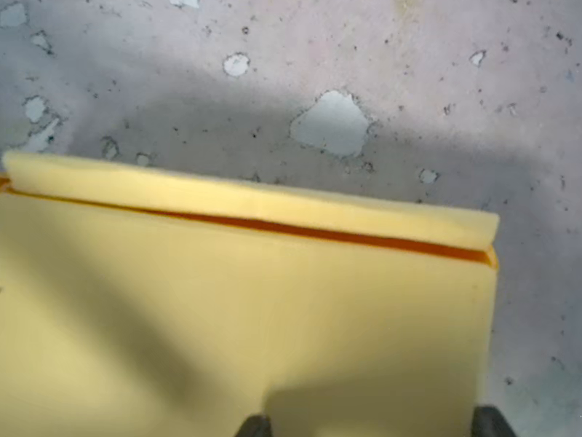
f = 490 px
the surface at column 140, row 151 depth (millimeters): 147
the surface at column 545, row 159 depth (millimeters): 135
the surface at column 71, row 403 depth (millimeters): 108
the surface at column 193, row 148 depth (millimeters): 145
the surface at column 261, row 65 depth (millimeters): 142
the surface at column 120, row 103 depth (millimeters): 147
